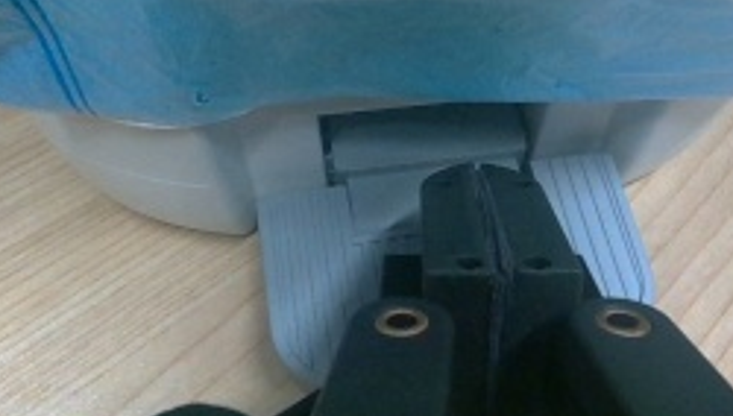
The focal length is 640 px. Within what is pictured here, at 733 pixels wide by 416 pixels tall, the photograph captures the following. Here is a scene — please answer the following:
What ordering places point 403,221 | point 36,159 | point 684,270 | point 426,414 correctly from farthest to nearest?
point 36,159
point 684,270
point 403,221
point 426,414

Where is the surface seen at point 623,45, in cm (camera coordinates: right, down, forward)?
(3.6, -2.3, 8.5)

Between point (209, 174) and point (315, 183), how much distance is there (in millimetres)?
21

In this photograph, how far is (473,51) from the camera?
8.4 cm

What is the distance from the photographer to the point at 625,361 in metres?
0.063

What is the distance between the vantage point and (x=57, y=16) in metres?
0.070

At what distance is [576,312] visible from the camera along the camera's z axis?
7.3 centimetres

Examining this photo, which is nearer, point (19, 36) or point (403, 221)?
point (19, 36)

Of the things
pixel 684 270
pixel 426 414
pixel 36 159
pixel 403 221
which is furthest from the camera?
pixel 36 159

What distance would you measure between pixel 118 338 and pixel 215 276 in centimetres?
2.0

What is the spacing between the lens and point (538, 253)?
0.256 ft

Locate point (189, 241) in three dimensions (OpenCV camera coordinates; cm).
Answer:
(-3.6, 0.7, 13.4)

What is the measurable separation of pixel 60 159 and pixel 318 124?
0.249 ft

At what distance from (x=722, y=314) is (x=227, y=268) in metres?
0.098

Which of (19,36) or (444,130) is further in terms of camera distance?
(444,130)

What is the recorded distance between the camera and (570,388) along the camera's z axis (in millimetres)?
69

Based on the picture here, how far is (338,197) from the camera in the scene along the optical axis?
0.115 metres

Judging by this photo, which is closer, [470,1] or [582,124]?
[470,1]

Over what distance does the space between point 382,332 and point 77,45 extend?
0.047m

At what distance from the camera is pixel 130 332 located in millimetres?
123

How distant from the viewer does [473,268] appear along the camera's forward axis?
0.252 ft

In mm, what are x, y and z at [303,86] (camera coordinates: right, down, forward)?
(-8, -16, 86)
